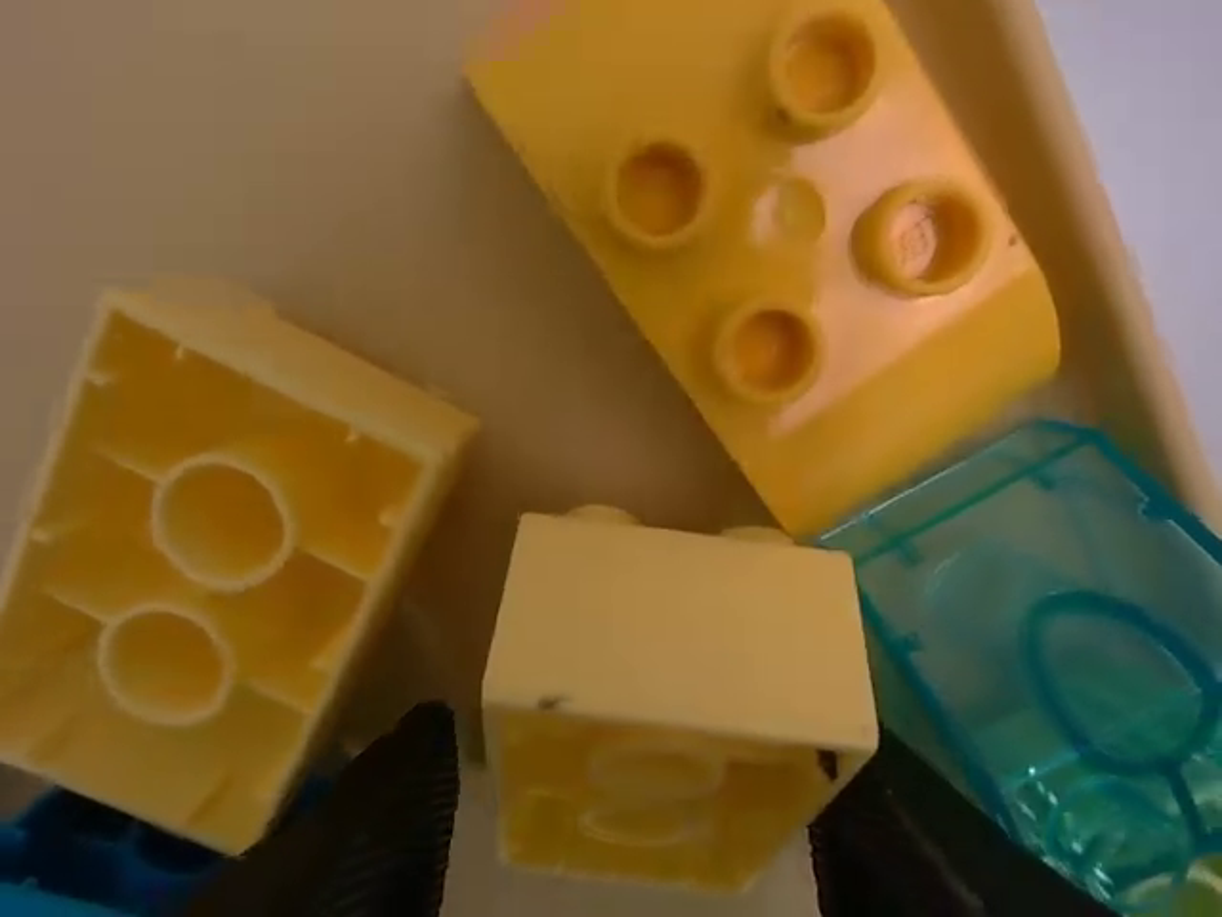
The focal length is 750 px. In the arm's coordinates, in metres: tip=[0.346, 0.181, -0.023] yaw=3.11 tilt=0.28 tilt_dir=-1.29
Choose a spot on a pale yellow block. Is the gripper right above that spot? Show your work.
Pale yellow block: pixel (678, 640)
Going straight down, the gripper lands at: (631, 736)
Gap right in the picture ≈ 0.006 m
Gap up in the picture ≈ 0.024 m
Picture right, in the arm's axes = (cos(yaw), sin(yaw)) = (cos(3.11), sin(3.11)) = (-1.000, 0.032)
Picture up, in the arm's axes = (-sin(yaw), cos(yaw)) = (-0.032, -1.000)
Move = gap right × picture right + gap up × picture up = 0.006 × (-1.000, 0.032) + 0.024 × (-0.032, -1.000) = (-0.007, -0.024) m
New position = tip + move = (0.346, 0.181) + (-0.007, -0.024) = (0.339, 0.157) m
Distance to move = √((-0.007)² + (-0.024)²) = 0.025 m
Lined up (within 0.02 m)? 0.025 ≥ 0.02, so no
